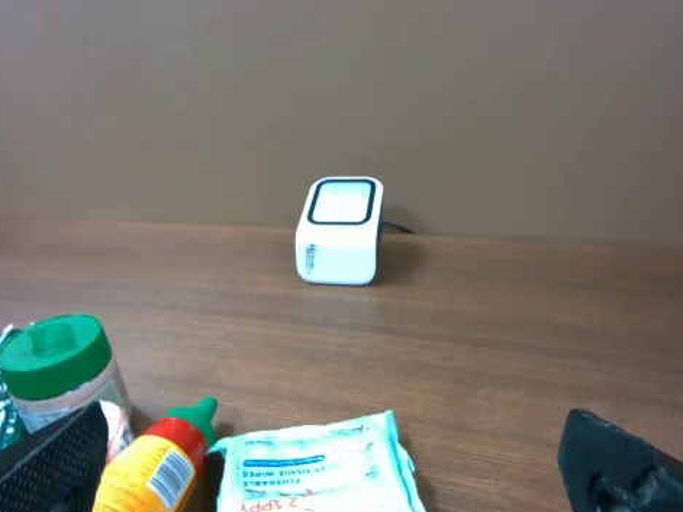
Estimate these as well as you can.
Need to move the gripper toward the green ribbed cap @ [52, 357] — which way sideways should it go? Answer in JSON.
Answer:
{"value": "left"}
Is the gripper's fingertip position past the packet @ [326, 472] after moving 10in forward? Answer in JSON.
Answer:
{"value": true}
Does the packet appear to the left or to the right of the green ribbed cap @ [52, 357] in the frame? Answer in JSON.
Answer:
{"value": "right"}
